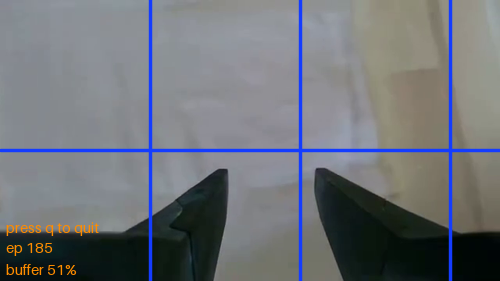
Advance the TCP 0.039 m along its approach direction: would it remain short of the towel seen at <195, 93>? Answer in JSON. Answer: {"answer": true}
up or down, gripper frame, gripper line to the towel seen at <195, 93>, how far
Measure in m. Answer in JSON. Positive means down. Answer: {"down_m": -0.026}
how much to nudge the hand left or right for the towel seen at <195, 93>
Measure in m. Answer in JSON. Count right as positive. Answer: {"right_m": -0.046}
